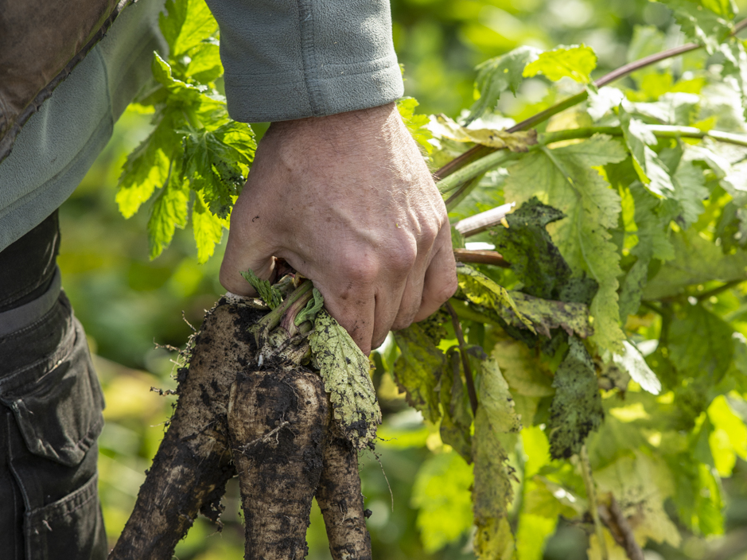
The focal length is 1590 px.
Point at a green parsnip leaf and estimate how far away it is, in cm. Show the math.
Location: (581, 217)
Edge pixels: (558, 147), (619, 348)
Span in pixels = sqrt((619 - 558)**2 + (348 - 147)**2) = 210 px
True span ~ 10.6 cm
Depth = focal length * true span / span in pixels = 1590 * 10.6 / 210 = 80.3 cm
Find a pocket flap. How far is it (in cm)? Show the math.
Location: (57, 400)
Edge pixels: (53, 460), (72, 317)
Span in pixels = sqrt((72 - 53)**2 + (460 - 317)**2) = 144 px
True span ~ 7.1 cm
Depth = focal length * true span / span in pixels = 1590 * 7.1 / 144 = 78.4 cm
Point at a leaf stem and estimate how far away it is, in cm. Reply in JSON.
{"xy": [601, 83], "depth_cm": 86.2}
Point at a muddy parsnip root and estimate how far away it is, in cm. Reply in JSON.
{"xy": [164, 491], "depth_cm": 78.8}
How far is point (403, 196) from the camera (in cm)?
73.0
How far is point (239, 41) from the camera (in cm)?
72.5
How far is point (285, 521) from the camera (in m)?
0.768
